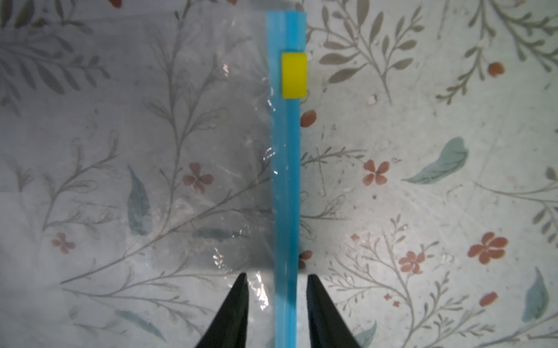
Compute the depth of point (500, 182) in camera coordinates. No need to be exact.
Answer: Roughly 0.09 m.
Estimate how far from the lens point (440, 193) is. No need to be exact.
Answer: Depth: 0.09 m.
Give me the depth of point (332, 310). No need to be exact.
Answer: About 0.07 m from the camera.
between point (475, 29) and point (159, 254) which is further from camera
Answer: The more distant is point (159, 254).
How much distance lies between point (264, 319) and point (243, 296), point to point? No need to be exact.
Answer: I get 0.04 m.
what is distance between point (440, 193) and point (332, 310)
No need to be exact.
Answer: roughly 0.07 m
